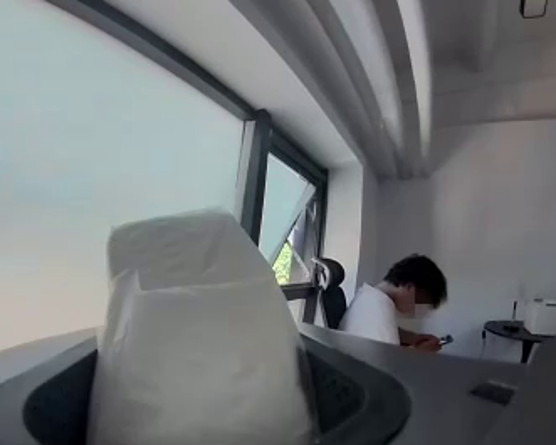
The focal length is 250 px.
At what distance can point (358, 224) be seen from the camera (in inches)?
66.78

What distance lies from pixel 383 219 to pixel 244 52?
2.061 m

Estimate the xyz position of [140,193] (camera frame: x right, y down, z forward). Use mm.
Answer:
(-416, -85, 688)

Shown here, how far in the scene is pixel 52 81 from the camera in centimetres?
42.0

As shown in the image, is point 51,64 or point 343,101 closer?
point 51,64

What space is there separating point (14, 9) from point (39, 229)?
0.615 m

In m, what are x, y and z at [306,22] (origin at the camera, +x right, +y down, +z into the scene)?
(0.158, -0.769, 0.852)

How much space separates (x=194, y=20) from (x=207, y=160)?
0.513 meters

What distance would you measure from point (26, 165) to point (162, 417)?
66.2 cm

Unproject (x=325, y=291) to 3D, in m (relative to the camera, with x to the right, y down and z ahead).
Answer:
(0.223, 0.317, 1.201)

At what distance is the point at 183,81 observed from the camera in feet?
2.734

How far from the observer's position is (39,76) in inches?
15.18

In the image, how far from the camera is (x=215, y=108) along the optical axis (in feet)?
3.271

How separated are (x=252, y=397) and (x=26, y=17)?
89.0cm

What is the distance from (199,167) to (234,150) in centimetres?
24.9

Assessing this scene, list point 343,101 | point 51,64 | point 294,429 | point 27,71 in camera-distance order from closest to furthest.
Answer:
1. point 294,429
2. point 27,71
3. point 51,64
4. point 343,101

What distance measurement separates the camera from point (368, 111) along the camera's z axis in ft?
4.762

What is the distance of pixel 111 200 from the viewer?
604 mm

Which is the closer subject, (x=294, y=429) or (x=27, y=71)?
(x=294, y=429)

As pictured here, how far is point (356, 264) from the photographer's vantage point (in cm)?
164.6

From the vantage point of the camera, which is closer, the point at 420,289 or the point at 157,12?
the point at 157,12

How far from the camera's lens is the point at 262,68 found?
2.744 feet

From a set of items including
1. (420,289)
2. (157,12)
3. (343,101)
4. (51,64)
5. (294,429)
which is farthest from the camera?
(343,101)
